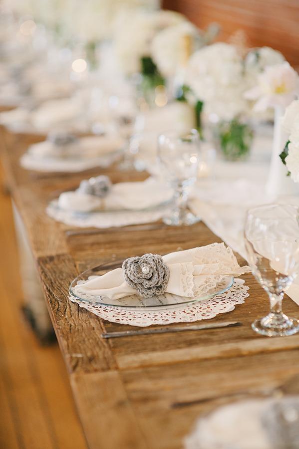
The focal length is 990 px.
How far is the silver knife at 170,329 to pixel 240,138? Roughly is fine.
Answer: approx 1.0 m
How far is pixel 142,58 from me, looking through this camera? Roughly is fine.
Answer: Depth: 3.0 m.
Give the depth of the round glass plate at 137,298 relative to the camera. Roughly is fine.
Answer: Its depth is about 1.6 m.
Okay, the white paper doily at 172,313 versus the white hydrangea bouquet at 229,91: which one's closer to the camera?
Answer: That's the white paper doily.
Distance, the blurred drinking glass at 179,170 to the white hydrangea bouquet at 229,91? Roughly is fine.
Answer: Close to 0.4 m.
How far away from the viewer does the blurred drinking glass at 179,170 sit? Roughly is fine.
Answer: Estimated at 1.9 m.
How far does the silver knife at 170,329 lie from the point of view of this shot? Roughly is fine.
Answer: 1.5 m, roughly.
Determine the distance from pixel 285,46 to the white cloth napkin at 181,276. Roughly is fine.
Answer: Just about 1.6 m.
